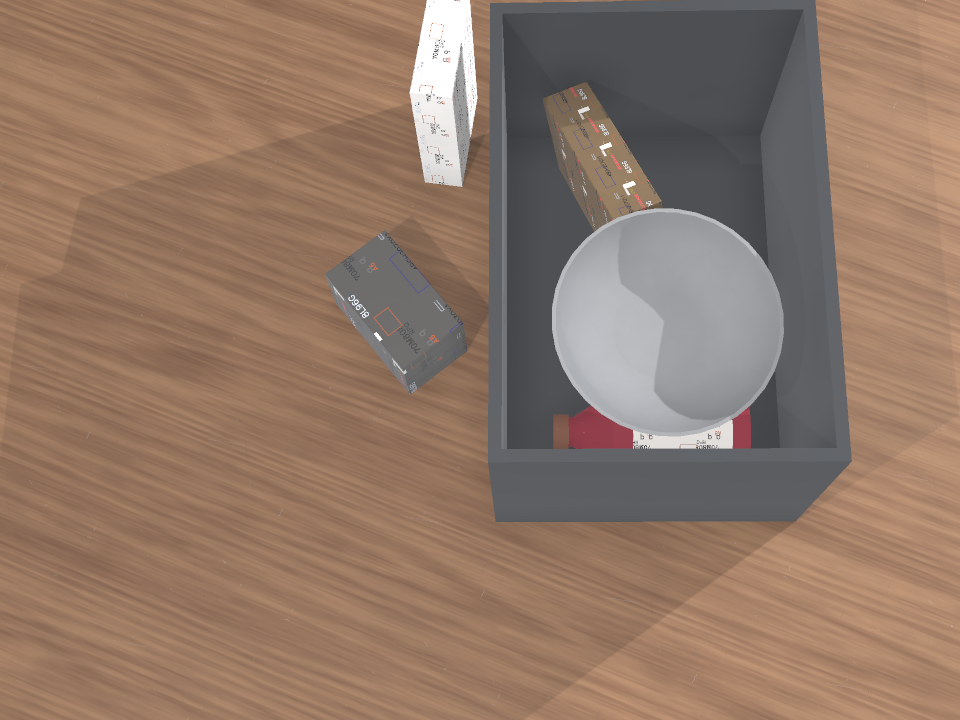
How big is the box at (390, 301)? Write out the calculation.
Physical size ~ 12.8 cm
Endpoints: (352, 254), (443, 367)
Size in the image = sqrt((443 - 352)**2 + (367 - 254)**2) = 145 px
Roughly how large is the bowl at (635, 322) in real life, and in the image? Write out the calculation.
Physical size ~ 17.7 cm
Endpoints: (552, 322), (783, 322)
Size in the image = 783 - 552 = 231 px
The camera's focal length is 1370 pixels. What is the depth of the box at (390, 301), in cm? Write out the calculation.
Depth = focal length * physical size / size in the image = 1370 * 12.8 / 145 = 120.9 cm
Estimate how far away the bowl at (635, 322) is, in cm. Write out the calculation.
Depth = focal length * physical size / size in the image = 1370 * 17.7 / 231 = 105.0 cm
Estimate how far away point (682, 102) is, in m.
1.239
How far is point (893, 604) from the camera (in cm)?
116.3
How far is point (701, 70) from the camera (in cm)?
118.5
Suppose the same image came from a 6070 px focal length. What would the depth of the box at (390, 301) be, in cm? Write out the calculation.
Depth = focal length * physical size / size in the image = 6070 * 12.8 / 145 = 535.8 cm
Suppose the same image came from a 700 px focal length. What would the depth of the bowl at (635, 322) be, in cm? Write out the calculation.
Depth = focal length * physical size / size in the image = 700 * 17.7 / 231 = 53.6 cm
